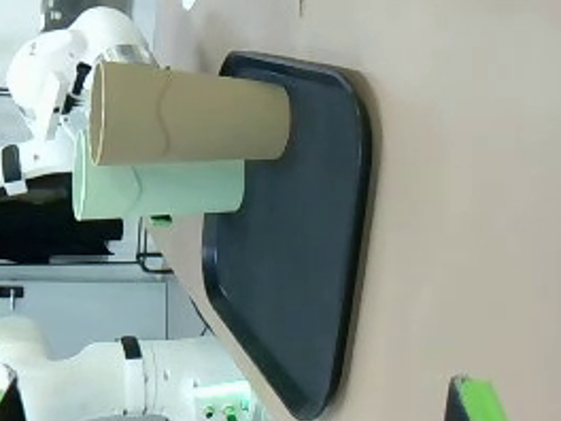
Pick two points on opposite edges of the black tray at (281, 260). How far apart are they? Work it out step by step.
True span ≈ 26.3 cm
Edge pixels: (267, 377), (302, 62)
Span in pixels = √((302 - 267)² + (377 - 62)²) = 317 px
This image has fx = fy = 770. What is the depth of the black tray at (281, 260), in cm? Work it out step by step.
Depth = focal length × true span / span in pixels = 770 × 26.3 / 317 = 63.9 cm
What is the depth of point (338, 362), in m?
0.52
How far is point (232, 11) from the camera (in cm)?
79.4
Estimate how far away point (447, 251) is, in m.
0.41
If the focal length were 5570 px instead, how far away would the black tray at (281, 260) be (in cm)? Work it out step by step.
Depth = focal length × true span / span in pixels = 5570 × 26.3 / 317 = 462.1 cm
